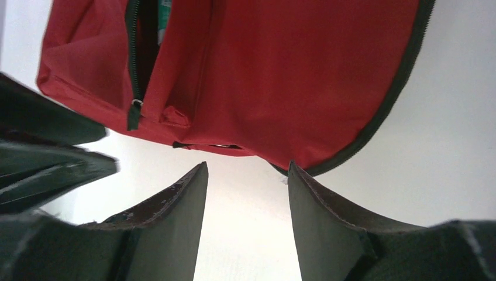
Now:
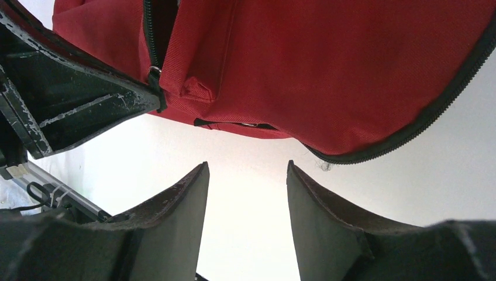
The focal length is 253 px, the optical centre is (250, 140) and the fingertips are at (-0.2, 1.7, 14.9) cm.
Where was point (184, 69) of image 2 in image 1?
[163, 100]
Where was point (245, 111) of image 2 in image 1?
[217, 135]
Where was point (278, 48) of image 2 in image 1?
[244, 80]
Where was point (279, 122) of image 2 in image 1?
[246, 144]
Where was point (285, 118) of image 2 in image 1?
[250, 140]
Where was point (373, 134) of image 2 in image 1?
[323, 152]
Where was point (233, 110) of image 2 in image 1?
[207, 134]
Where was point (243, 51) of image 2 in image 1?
[214, 82]
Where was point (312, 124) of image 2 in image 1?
[272, 143]
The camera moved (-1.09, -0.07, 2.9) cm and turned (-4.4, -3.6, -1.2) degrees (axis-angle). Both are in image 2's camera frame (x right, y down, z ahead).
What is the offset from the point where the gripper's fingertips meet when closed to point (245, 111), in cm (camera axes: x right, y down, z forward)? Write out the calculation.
Match in image 1: (217, 135)
Lens distortion: small
With the camera's turn undone = (217, 135) rotated by (4.4, 3.6, 1.2) degrees = (233, 115)
Parallax in x = 233 - 245 = -12 px
Pixels from centre = 233 - 250 = -17 px
Depth = (focal length · move right - pixels from centre · move ahead) / parallax = (253 · (-1.09) - (-17) · 2.9) / (-12) = (-275.77 - (-49.3)) / (-12) = -226.47 / (-12) = 18.9 cm
Right of the camera = (x - centre x) · depth / focal length = (245 - 250) · 18.9 / 253 = -0.4 cm
Down from the camera = (y - centre y) · depth / focal length = (111 - 140) · 18.9 / 253 = -2.2 cm
From the fingertips = (right, down, depth) - fingertips = (-0.4, -2.2, 18.9) - (-0.2, 1.7, 14.9) = (-0.2, -3.9, 4.0) cm
Is that point where the fingertips would close? no
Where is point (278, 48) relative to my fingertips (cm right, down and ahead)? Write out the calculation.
Match in image 1: (244, 80)
Lens distortion: small
With the camera's turn undone = (244, 80) rotated by (4.4, 3.6, 1.2) degrees = (261, 59)
Parallax in x = 261 - 278 = -17 px
Pixels from centre = 261 - 250 = 11 px
Depth = (focal length · move right - pixels from centre · move ahead) / parallax = (253 · (-1.09) - 11 · 2.9) / (-17) = (-275.77 - 31.9) / (-17) = -307.67 / (-17) = 18.1 cm
Right of the camera = (x - centre x) · depth / focal length = (278 - 250) · 18.1 / 253 = 2.0 cm
Down from the camera = (y - centre y) · depth / focal length = (48 - 140) · 18.1 / 253 = -6.6 cm
From the fingertips = (right, down, depth) - fingertips = (2.0, -6.6, 18.1) - (-0.2, 1.7, 14.9) = (2.2, -8.3, 3.2) cm
Is that point where the fingertips would close? no
